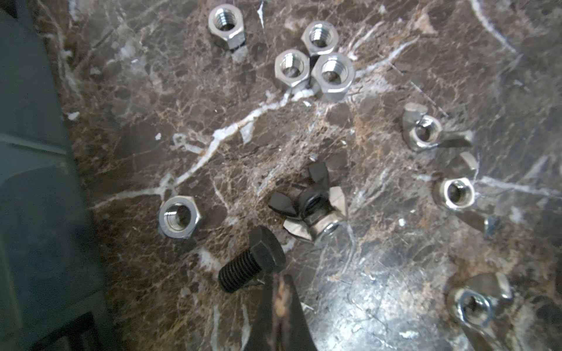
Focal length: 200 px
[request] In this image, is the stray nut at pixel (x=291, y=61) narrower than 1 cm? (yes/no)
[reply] no
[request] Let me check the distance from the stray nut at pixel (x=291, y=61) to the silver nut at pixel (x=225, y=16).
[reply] ~5.1 cm
